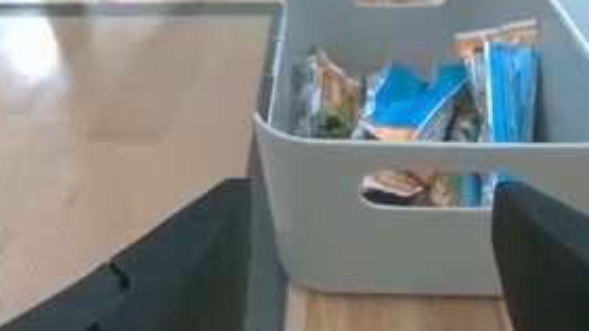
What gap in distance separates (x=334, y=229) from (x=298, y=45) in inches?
6.50

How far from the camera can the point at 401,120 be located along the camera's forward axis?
0.323 metres

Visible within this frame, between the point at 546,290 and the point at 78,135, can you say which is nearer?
the point at 546,290

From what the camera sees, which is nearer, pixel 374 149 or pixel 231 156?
pixel 374 149

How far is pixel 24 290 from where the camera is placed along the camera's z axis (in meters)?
0.296

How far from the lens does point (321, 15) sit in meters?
0.399

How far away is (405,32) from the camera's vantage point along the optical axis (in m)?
0.404

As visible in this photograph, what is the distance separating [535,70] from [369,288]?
145 millimetres

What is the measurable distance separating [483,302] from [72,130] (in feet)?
0.800

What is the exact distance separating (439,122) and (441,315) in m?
0.093

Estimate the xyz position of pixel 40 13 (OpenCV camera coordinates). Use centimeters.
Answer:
(-19.9, -12.0, 52.9)

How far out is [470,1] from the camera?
385 millimetres

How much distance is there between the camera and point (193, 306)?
7.4 cm

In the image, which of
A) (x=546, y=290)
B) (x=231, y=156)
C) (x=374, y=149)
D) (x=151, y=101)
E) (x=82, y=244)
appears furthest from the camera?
(x=151, y=101)

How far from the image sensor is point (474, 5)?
0.386 m

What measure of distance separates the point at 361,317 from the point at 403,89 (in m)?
0.134

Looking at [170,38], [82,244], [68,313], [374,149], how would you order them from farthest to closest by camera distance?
[170,38], [82,244], [374,149], [68,313]

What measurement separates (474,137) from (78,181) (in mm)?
201

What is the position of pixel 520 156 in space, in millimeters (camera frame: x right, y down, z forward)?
(76, -3, 229)

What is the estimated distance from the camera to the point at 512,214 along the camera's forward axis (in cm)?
9.8

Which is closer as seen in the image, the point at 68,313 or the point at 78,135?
the point at 68,313

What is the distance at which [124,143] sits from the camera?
1.254 ft

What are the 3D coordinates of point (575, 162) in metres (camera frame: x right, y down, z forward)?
(0.097, -0.001, 0.234)
